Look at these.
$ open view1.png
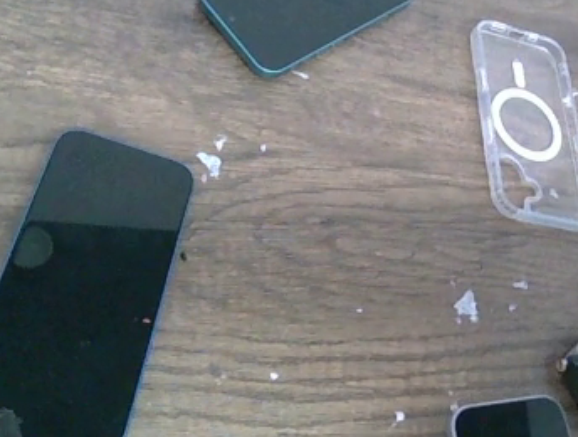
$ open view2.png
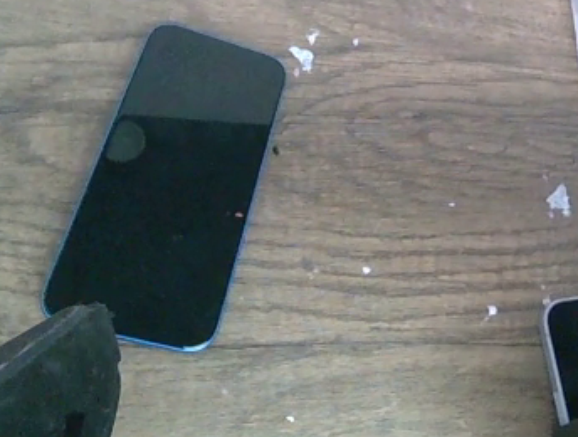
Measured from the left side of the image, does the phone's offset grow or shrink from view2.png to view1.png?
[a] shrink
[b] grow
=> [a]
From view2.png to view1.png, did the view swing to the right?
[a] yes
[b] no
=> [a]
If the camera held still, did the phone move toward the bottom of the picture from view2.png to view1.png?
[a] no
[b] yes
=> [b]
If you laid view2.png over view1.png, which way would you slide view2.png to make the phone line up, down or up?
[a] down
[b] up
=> [a]
